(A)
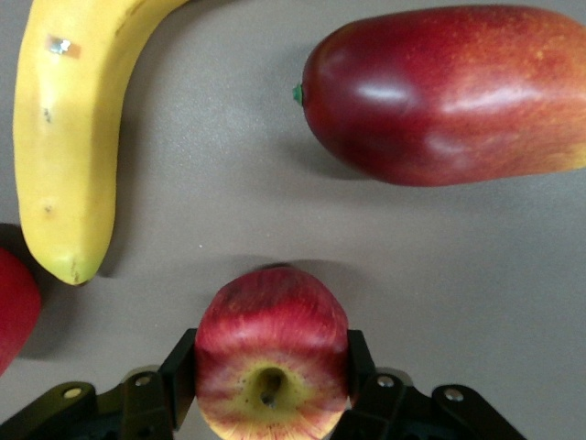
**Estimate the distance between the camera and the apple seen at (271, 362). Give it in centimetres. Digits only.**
13.3

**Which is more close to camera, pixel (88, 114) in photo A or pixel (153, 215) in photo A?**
pixel (88, 114) in photo A

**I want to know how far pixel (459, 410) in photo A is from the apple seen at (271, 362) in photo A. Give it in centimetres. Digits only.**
6.5

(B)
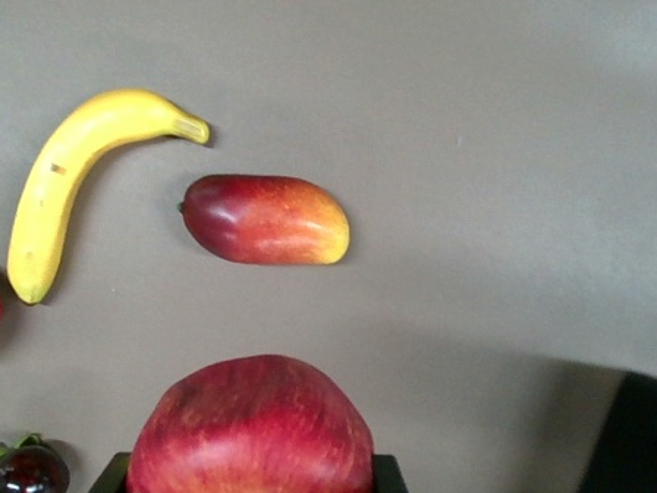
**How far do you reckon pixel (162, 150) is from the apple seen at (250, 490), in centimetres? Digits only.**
35.2

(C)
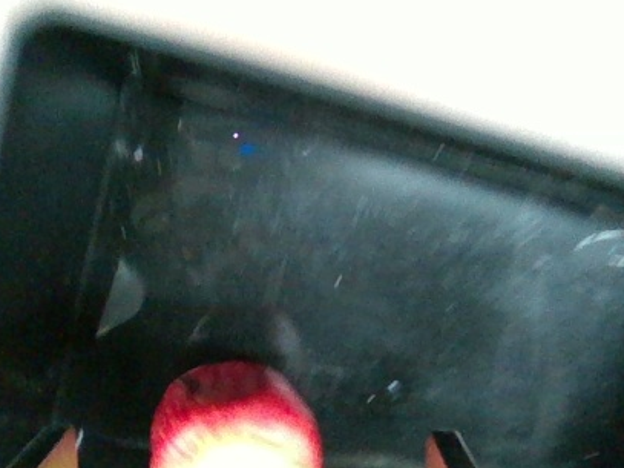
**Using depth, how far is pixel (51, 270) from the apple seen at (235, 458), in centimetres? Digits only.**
9.8

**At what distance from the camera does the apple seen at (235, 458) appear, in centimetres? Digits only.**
22.0

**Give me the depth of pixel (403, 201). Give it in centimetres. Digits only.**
26.2

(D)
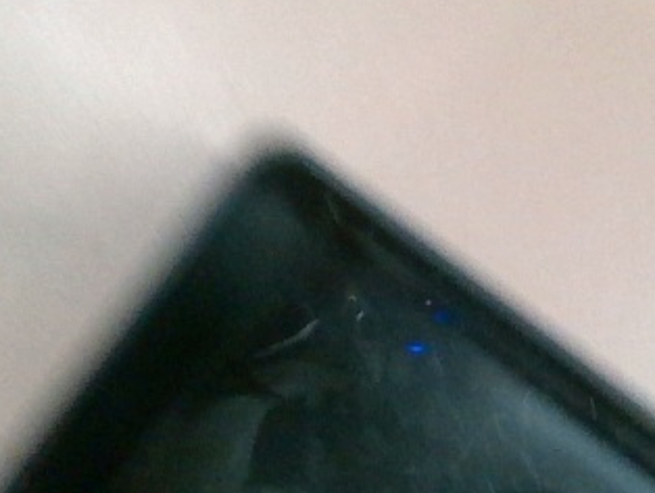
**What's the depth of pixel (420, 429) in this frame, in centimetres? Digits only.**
31.4

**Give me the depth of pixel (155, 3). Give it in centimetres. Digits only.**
35.0

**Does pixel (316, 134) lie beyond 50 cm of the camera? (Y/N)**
N

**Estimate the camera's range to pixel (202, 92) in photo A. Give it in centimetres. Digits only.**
17.0

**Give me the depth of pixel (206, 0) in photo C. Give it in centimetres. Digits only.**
24.5

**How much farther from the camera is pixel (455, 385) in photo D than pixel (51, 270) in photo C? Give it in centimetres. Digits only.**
9.6

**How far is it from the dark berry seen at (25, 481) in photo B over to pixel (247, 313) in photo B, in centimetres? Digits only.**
20.8

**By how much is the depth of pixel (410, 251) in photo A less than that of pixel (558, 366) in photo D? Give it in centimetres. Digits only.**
11.8

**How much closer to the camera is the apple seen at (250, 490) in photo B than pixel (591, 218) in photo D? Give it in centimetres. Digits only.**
18.5

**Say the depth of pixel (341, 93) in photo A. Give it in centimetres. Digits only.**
12.3

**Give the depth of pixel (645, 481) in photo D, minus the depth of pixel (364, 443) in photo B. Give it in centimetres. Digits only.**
15.0

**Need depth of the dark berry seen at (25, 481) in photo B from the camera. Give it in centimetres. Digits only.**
39.6

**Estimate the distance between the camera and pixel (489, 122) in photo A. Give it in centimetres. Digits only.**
11.6

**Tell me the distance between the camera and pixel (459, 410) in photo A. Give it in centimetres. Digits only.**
9.8

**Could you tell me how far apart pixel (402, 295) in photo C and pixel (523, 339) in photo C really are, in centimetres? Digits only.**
6.2

